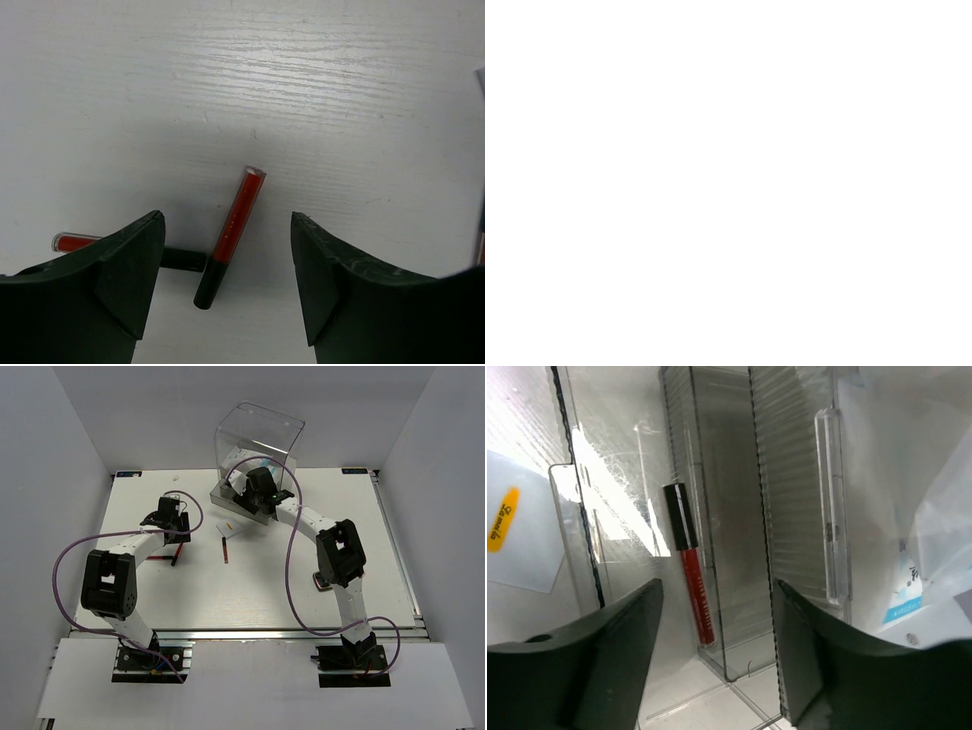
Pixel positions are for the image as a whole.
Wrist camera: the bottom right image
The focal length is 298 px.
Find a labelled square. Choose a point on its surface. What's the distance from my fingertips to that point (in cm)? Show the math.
Where the fingertips would meet: pixel (716, 585), depth ≈ 14.9 cm
Labelled square: pixel (509, 532), depth ≈ 18.2 cm
Ahead = object depth - fingertip depth = 18.2 - 14.9 = 3.3 cm
Right of the fingertips ≈ -13.1 cm
Down from the fingertips ≈ -2.9 cm
Distance = sqrt(ahead^2 + right^2 + down^2) = sqrt(3.3^2 + (-13.1)^2 + (-2.9)^2) = 13.8 cm
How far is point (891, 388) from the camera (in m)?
0.10
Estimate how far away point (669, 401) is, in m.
0.23
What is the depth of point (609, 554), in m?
0.22
